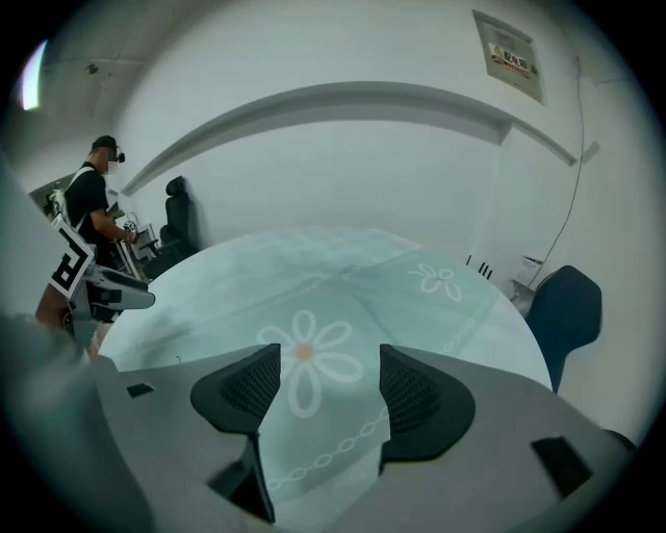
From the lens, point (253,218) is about 43.7 in away.
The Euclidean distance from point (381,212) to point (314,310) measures 32.2 in.
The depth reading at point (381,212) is 35.3 in.
